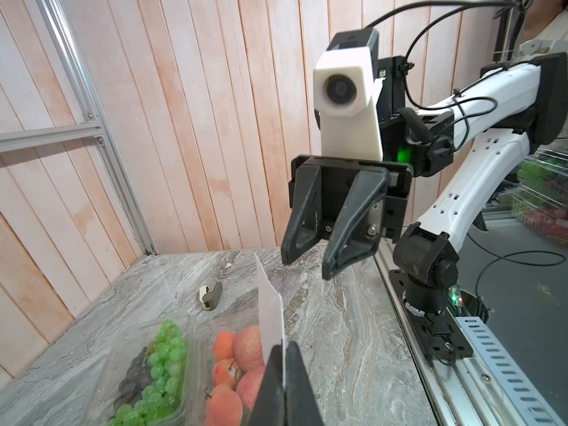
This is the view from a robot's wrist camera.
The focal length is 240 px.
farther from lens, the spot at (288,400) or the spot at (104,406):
the spot at (104,406)
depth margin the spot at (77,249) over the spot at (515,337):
231 mm
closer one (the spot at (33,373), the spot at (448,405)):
the spot at (448,405)
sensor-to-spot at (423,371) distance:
346 mm
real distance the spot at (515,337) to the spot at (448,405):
167 mm
